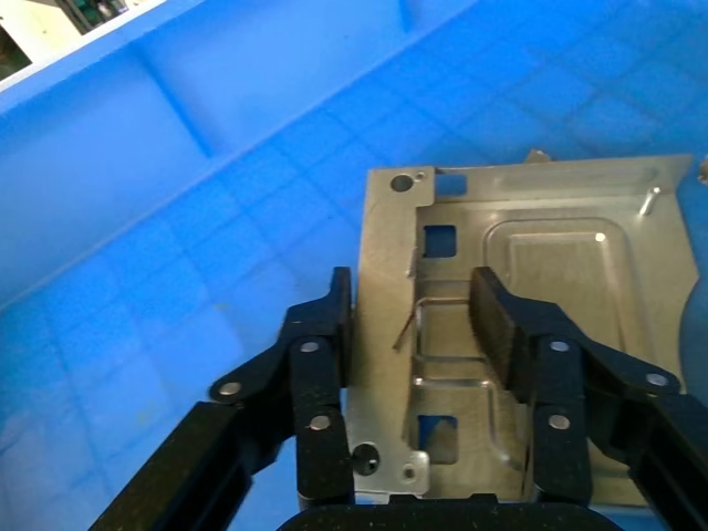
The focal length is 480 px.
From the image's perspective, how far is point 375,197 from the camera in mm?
218

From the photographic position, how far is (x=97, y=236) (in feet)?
0.987

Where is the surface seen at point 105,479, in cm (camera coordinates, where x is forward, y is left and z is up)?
(21.8, 11.0, -9.6)

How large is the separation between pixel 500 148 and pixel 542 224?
0.265 feet

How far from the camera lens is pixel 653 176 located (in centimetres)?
20.8

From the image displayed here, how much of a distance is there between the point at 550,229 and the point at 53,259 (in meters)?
0.280

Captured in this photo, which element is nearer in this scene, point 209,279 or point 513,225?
point 513,225

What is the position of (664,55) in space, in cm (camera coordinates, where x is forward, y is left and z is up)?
(27.0, -18.1, 12.2)

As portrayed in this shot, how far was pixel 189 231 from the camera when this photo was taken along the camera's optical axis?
11.35 inches

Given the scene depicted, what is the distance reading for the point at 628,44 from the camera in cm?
28.0

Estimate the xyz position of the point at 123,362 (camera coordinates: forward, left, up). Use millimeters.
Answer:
(249, 116, -49)

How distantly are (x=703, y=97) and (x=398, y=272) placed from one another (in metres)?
0.204

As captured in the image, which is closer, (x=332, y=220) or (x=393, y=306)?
(x=393, y=306)

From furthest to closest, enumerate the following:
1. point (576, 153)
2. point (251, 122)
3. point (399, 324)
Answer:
point (251, 122) > point (576, 153) > point (399, 324)

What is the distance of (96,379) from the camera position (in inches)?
9.76

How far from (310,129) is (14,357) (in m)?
0.213

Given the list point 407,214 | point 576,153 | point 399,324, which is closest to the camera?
point 399,324

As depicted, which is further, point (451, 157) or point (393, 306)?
point (451, 157)

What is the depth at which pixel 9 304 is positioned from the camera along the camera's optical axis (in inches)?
11.82

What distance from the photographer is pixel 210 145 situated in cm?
30.2

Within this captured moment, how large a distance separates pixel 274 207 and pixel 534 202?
14.5 cm

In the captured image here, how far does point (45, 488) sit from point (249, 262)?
13.9 centimetres

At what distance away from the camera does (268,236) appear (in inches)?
10.61
